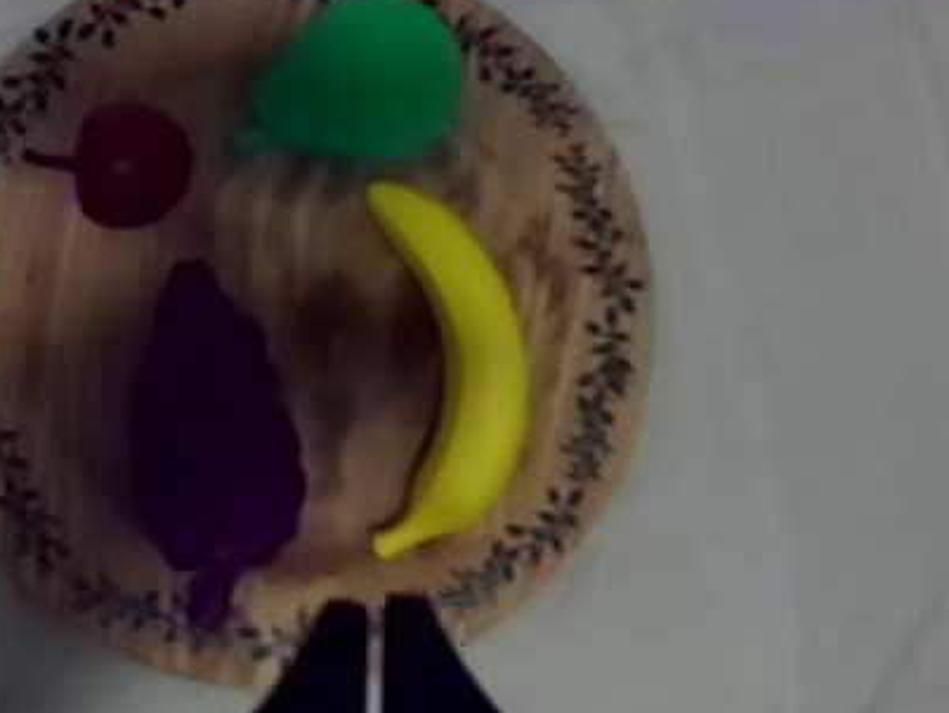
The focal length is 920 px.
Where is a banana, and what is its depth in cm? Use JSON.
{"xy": [468, 369], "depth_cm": 34.1}
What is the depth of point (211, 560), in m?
0.307
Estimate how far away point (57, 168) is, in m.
0.322
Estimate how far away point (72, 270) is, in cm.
32.9
